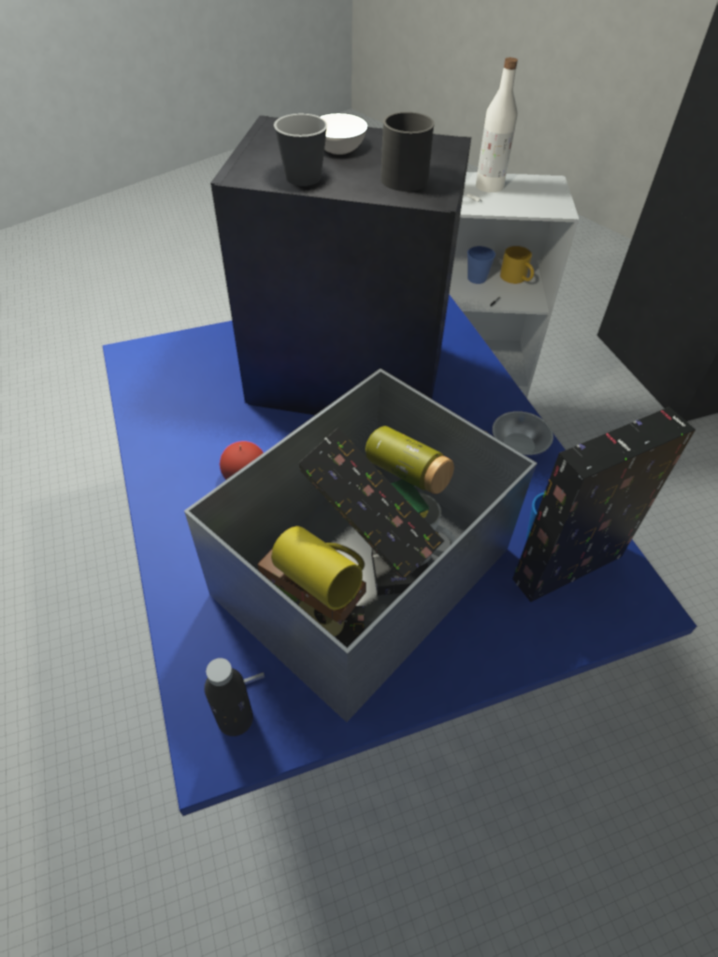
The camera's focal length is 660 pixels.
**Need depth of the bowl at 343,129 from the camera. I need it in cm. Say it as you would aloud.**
one hundred nine centimetres

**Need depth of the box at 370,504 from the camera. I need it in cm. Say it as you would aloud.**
eighty-nine centimetres

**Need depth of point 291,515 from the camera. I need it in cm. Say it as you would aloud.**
one hundred eleven centimetres

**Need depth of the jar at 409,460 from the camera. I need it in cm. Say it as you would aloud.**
ninety-six centimetres

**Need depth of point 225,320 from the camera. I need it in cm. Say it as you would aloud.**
two hundred seventy-seven centimetres

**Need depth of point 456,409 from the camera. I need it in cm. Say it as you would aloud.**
one hundred thirty-four centimetres

